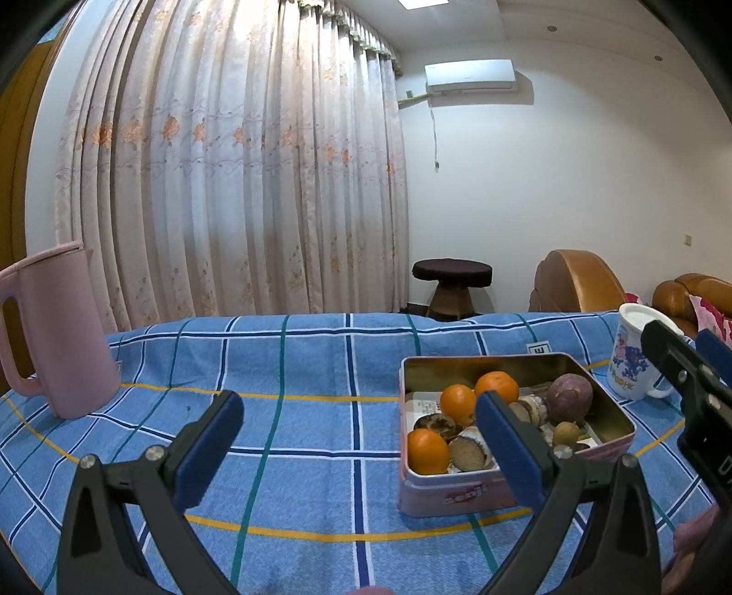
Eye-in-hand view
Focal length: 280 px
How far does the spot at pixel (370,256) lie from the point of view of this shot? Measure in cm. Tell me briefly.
The spot at pixel (370,256) appears at a camera distance of 201.8cm.
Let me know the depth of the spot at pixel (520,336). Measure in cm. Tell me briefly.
In camera coordinates, the spot at pixel (520,336) has a depth of 30.1cm.
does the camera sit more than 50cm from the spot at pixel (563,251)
yep
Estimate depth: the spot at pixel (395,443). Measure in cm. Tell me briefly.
In this image, the depth of the spot at pixel (395,443) is roughly 22.4cm.
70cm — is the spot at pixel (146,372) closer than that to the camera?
yep
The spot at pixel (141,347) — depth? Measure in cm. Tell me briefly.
Looking through the camera, the spot at pixel (141,347) is about 32.5cm away.
